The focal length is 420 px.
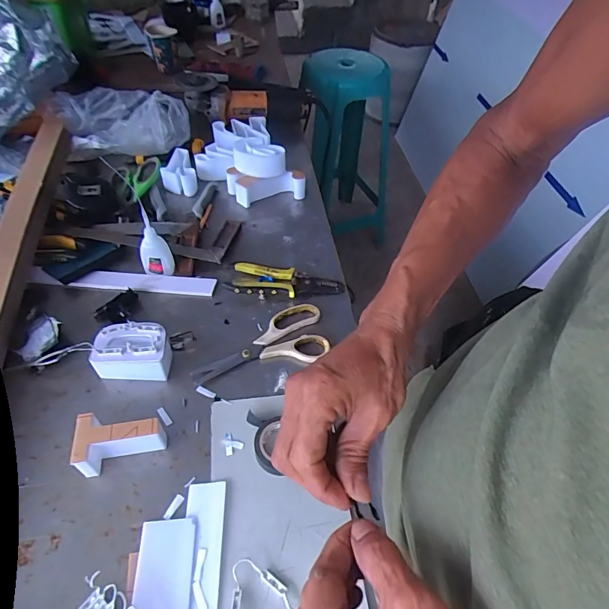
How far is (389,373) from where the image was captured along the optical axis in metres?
0.290

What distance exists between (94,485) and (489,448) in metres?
0.398

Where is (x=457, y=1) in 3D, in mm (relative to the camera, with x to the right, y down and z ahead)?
(731, -1443, 2016)

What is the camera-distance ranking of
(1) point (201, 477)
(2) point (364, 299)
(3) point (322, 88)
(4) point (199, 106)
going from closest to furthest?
(1) point (201, 477) → (4) point (199, 106) → (3) point (322, 88) → (2) point (364, 299)

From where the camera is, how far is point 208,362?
1.765 ft

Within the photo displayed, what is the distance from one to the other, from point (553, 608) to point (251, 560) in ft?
0.904

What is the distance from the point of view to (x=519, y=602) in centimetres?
20.4

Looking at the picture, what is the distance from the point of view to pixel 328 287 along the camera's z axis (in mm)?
632

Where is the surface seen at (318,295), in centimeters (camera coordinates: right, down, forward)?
(2.0, -1.3, 61.9)

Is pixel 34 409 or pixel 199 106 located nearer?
pixel 34 409

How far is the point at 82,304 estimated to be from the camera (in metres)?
0.594

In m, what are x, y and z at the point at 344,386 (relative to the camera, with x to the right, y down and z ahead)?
(0.026, 0.053, 0.273)

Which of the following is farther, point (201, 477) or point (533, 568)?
point (201, 477)

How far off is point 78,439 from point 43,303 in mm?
248

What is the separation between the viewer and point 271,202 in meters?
0.784

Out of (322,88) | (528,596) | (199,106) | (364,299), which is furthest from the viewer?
(364,299)

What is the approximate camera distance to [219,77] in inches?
37.32

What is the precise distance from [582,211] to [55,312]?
135.3cm

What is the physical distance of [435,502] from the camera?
26.3 cm

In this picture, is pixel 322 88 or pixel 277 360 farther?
pixel 322 88

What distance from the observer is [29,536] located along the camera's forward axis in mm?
407

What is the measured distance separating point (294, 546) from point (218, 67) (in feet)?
3.508

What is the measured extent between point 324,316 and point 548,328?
0.365 metres
